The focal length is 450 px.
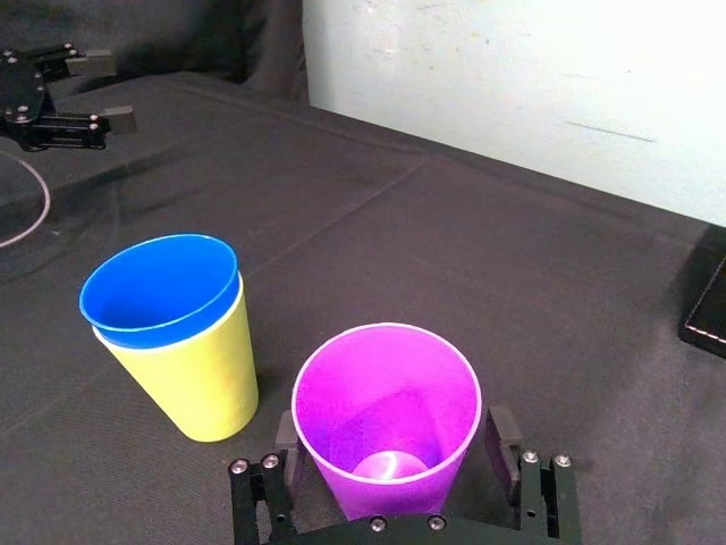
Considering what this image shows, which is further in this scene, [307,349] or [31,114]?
[31,114]

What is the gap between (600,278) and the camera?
313 millimetres

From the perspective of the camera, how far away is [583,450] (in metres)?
0.217

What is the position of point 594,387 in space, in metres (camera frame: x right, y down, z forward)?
(0.125, 0.059, 0.244)

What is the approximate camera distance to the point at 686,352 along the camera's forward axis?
26.0cm

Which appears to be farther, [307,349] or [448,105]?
[448,105]

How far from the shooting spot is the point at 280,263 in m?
0.344

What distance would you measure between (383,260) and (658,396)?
7.61 inches

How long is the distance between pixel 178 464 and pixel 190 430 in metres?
0.018

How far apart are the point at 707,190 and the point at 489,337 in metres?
0.493

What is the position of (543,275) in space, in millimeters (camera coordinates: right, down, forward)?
(126, -3, 319)

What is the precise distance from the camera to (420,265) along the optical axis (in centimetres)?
33.5

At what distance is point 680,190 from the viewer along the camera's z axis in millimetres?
594

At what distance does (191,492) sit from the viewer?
210 millimetres

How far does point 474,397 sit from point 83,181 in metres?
0.484

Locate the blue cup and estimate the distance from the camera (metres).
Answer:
(162, 290), 0.216 metres

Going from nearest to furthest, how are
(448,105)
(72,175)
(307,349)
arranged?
(307,349) < (72,175) < (448,105)

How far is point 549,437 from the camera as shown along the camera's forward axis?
0.223 m

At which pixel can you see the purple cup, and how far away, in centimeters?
[386,397], 19.7 centimeters
